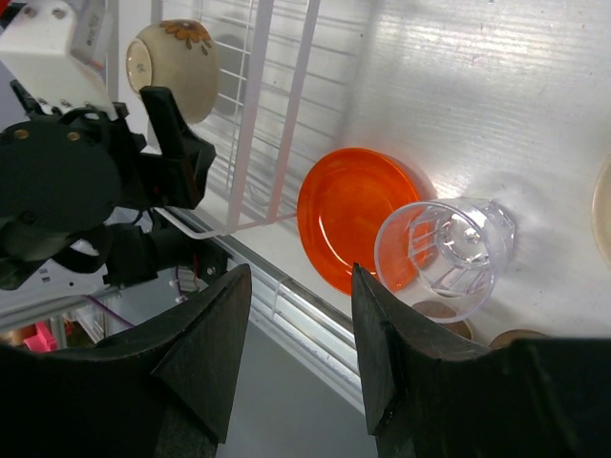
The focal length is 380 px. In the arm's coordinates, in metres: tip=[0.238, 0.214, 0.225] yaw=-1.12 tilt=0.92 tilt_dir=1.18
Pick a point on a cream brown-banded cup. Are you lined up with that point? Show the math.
Cream brown-banded cup: at (173, 54)
Where the gripper would land, going straight down: (475, 205)
Error right in the picture: about -0.283 m
Error up in the picture: about 0.134 m
Picture right, in the arm's axes = (cos(yaw), sin(yaw)) = (cos(-1.12), sin(-1.12)) = (0.436, -0.900)
Picture up, in the arm's axes = (-sin(yaw), cos(yaw)) = (0.900, 0.436)
Move = error right * picture right + error up * picture up = -0.283 * (0.436, -0.900) + 0.134 * (0.900, 0.436) = (-0.003, 0.313) m
New position = tip + move = (0.238, 0.214) + (-0.003, 0.313) = (0.235, 0.527) m
Distance to move = sqrt((-0.003)^2 + 0.313^2) = 0.313 m
Lined up (within 0.02 m)? 0.313 >= 0.02, so no
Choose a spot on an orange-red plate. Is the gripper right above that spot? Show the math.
Orange-red plate: at (355, 186)
Where the gripper would land, going straight down: (475, 205)
Error right in the picture: about -0.119 m
Error up in the picture: about 0.003 m
Picture right, in the arm's axes = (cos(yaw), sin(yaw)) = (cos(-1.12), sin(-1.12)) = (0.436, -0.900)
Picture up, in the arm's axes = (-sin(yaw), cos(yaw)) = (0.900, 0.436)
Move = error right * picture right + error up * picture up = -0.119 * (0.436, -0.900) + 0.003 * (0.900, 0.436) = (-0.049, 0.108) m
New position = tip + move = (0.238, 0.214) + (-0.049, 0.108) = (0.189, 0.322) m
Distance to move = sqrt((-0.049)^2 + 0.108^2) = 0.119 m
Lined up (within 0.02 m)? 0.119 >= 0.02, so no
